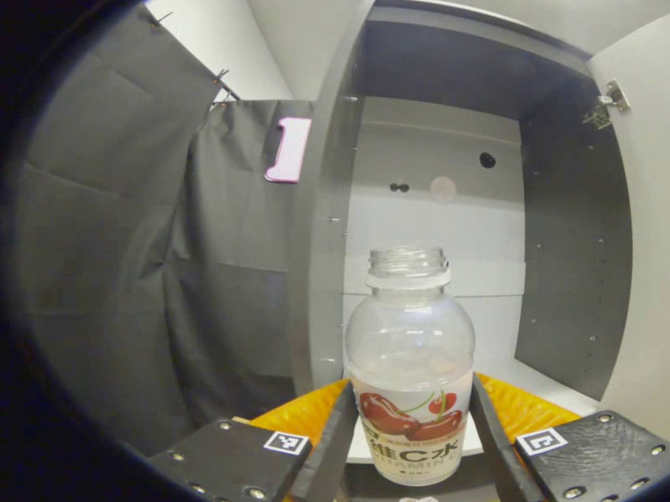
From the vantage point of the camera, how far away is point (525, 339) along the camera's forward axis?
0.402 metres

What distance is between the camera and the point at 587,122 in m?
0.229

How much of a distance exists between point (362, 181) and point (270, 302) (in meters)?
0.550

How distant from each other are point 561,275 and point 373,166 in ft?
1.294

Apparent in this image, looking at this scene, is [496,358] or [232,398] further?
[232,398]

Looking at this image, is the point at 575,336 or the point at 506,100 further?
the point at 506,100

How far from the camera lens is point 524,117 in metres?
0.415

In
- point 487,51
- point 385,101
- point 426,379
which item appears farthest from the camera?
point 385,101

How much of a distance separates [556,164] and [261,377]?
1.011 metres

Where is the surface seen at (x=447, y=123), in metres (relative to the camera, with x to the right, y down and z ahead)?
(0.215, -0.297, 0.459)

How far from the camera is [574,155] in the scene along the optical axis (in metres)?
0.277

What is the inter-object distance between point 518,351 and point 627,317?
11.24 inches

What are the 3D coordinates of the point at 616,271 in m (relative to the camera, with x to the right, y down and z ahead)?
(0.343, 0.039, 0.199)

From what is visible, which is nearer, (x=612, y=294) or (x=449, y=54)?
(x=612, y=294)

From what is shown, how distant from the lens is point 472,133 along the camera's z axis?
456mm

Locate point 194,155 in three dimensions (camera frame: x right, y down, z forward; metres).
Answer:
(-0.612, -0.414, 0.944)

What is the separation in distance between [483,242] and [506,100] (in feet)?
1.144

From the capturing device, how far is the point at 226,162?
0.960 meters

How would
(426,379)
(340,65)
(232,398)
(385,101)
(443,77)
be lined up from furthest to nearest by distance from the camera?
(232,398), (385,101), (443,77), (340,65), (426,379)

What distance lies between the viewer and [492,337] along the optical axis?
0.436 metres

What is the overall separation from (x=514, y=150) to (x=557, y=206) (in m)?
0.201

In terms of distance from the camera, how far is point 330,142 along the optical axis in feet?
0.722

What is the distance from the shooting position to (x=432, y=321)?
4.21 inches
